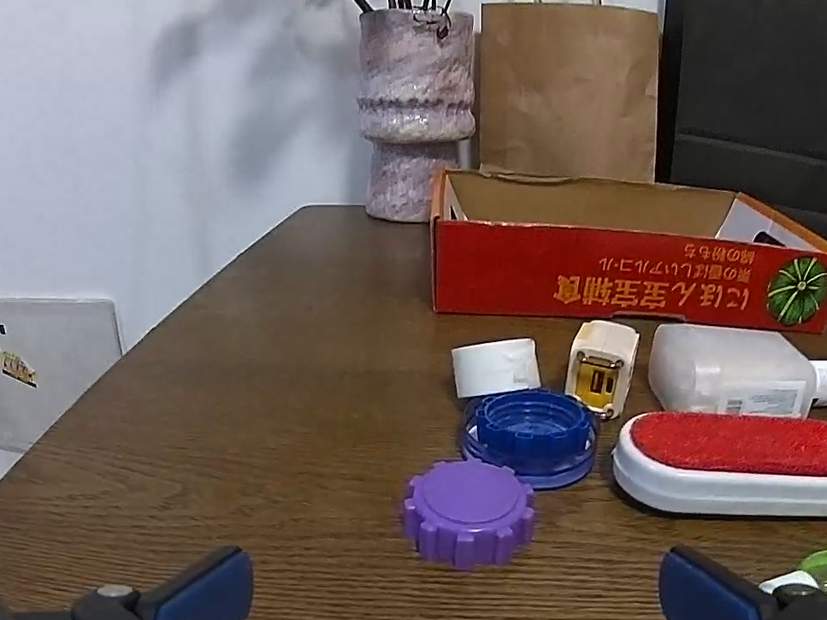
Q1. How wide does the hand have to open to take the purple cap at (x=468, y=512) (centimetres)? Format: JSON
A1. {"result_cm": 5.2}

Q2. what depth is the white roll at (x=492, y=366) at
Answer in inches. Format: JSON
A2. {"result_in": 12.6}

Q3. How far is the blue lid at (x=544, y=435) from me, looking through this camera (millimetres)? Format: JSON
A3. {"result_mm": 275}

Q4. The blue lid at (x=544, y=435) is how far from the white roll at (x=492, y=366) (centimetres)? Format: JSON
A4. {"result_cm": 5.9}

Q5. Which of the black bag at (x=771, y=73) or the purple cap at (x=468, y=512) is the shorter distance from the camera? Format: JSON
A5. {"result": "purple cap"}

